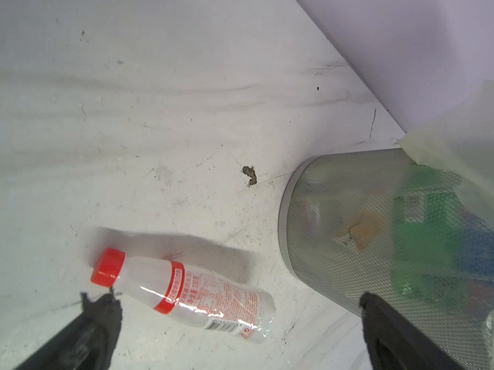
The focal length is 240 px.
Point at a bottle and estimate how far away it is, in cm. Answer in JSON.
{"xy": [187, 293], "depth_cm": 23.4}
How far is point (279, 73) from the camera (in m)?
0.366
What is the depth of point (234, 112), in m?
0.319
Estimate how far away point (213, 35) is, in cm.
29.5
